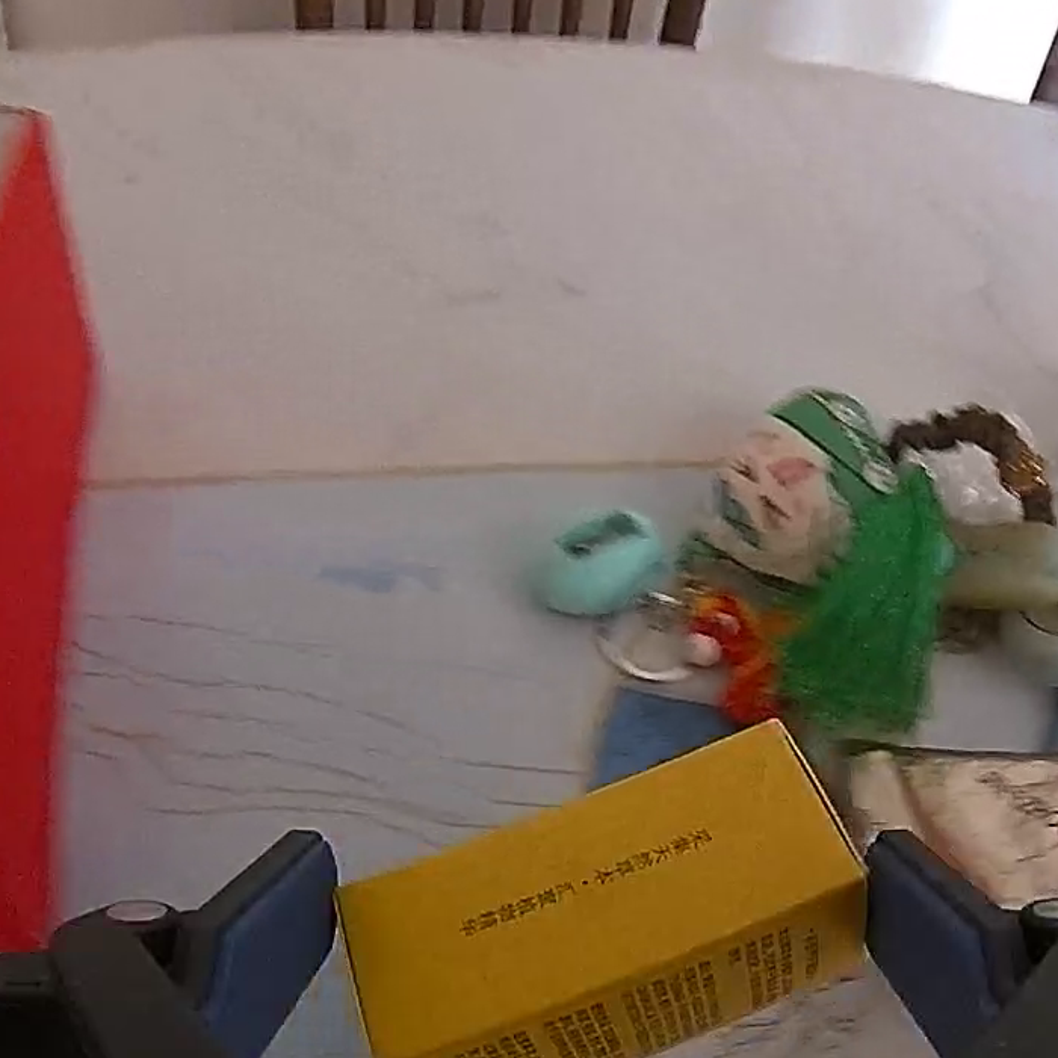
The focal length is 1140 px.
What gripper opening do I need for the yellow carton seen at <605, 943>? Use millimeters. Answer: Maybe 34mm.
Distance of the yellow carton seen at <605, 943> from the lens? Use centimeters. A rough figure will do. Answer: I'd estimate 13cm.
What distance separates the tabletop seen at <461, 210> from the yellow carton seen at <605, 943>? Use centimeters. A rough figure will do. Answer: It's about 38cm.
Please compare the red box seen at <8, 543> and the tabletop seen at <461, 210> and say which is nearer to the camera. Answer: Looks like the red box.
